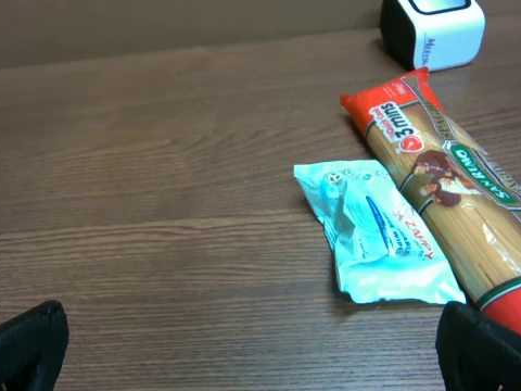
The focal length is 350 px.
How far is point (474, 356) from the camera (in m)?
0.072
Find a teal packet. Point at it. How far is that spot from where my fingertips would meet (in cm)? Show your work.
Where the fingertips would meet: pixel (242, 321), depth ≈ 9.5 cm
Teal packet: pixel (392, 264), depth ≈ 23.4 cm
Ahead = object depth - fingertip depth = 23.4 - 9.5 = 13.9 cm
Right of the fingertips ≈ 9.9 cm
Down from the fingertips ≈ 1.1 cm
Distance = √(ahead² + right² + down²) = √(13.9² + 9.9² + 1.1²) = 17.1 cm
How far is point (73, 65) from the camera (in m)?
0.578
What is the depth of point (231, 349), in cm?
22.8
